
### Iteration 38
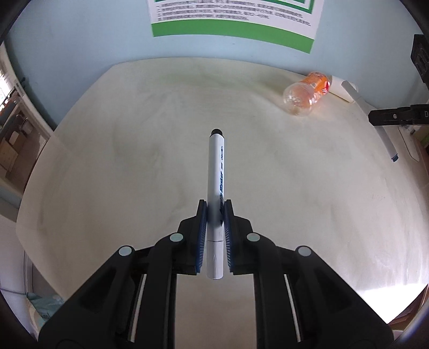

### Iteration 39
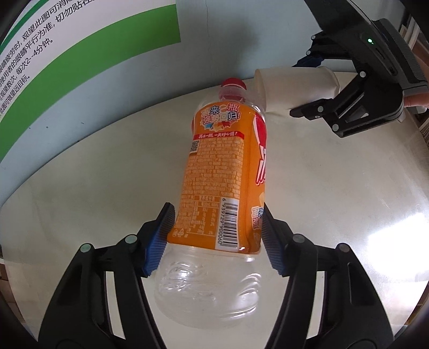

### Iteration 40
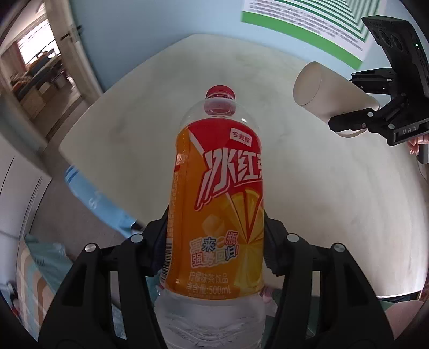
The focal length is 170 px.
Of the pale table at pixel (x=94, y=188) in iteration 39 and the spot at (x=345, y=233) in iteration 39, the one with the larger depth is the pale table at pixel (x=94, y=188) in iteration 39.
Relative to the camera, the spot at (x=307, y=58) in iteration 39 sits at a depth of 15.8 cm.
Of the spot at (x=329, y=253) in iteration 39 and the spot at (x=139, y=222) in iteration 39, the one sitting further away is the spot at (x=139, y=222) in iteration 39.
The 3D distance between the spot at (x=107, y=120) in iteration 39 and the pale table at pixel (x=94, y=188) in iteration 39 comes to 11.9 cm.
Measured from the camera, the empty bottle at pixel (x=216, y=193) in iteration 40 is 8.0 cm away.
